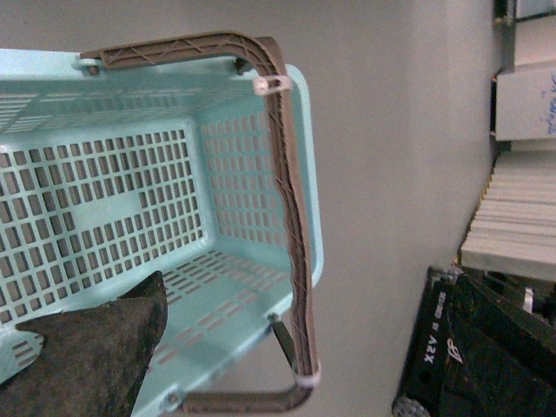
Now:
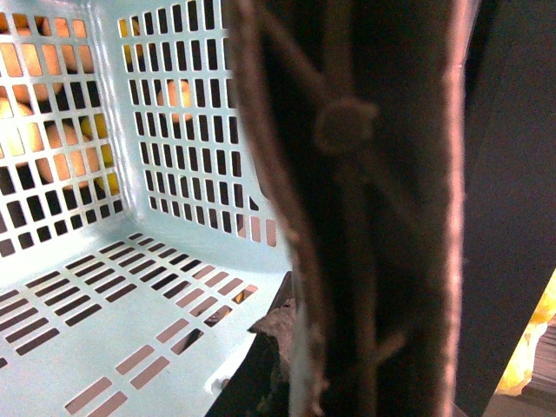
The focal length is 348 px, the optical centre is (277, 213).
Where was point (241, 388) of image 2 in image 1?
on the gripper
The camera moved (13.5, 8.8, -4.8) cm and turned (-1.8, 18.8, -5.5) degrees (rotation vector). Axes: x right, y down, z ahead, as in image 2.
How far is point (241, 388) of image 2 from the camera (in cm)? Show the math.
Match in image 1: it moves with the camera, so can't triangulate
Depth ≈ 6.1 cm
